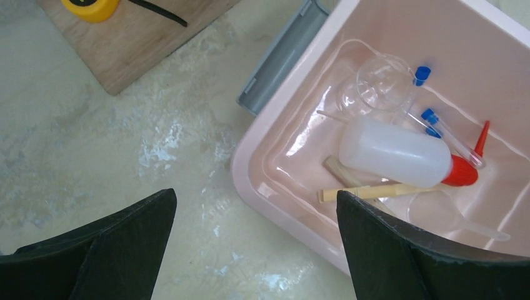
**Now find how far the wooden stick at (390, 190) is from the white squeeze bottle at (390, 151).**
0.055 m

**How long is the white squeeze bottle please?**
0.117 m

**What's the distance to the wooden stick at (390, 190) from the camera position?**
0.307 m

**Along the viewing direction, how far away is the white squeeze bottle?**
0.276 m

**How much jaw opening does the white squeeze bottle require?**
0.056 m

